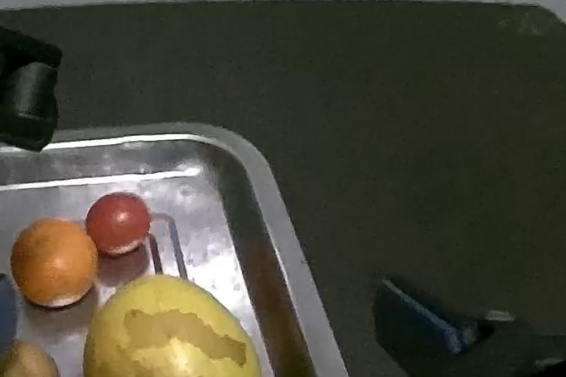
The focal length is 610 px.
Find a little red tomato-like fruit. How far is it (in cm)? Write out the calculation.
Location: (117, 220)
Edges: (106, 194), (130, 251)
Span in the image = √((130 − 106)² + (251 − 194)²) = 62 px
Real span ≈ 2.3 cm
Depth = focal length × real span / span in the image = 610 × 2.3 / 62 = 22.6 cm
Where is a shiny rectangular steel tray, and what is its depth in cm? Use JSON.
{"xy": [277, 220], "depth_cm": 24.0}
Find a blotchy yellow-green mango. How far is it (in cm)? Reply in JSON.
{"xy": [174, 366], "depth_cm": 15.1}
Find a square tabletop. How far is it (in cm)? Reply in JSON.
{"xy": [480, 139], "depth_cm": 30.9}
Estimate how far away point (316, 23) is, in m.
0.383
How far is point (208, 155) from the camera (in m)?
0.273
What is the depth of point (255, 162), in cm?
26.4
